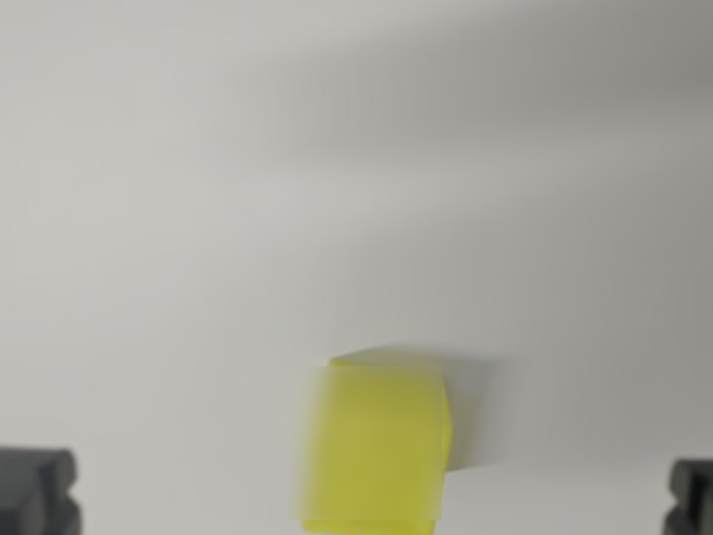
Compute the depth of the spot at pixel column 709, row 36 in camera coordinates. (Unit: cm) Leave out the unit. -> 30.5
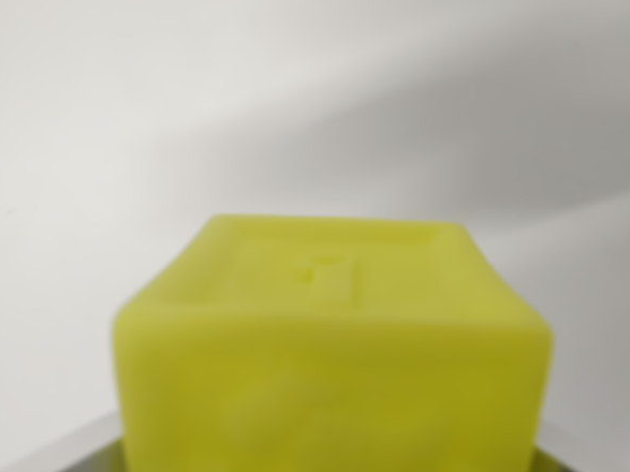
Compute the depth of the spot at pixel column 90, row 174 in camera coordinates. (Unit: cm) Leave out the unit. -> 23.4
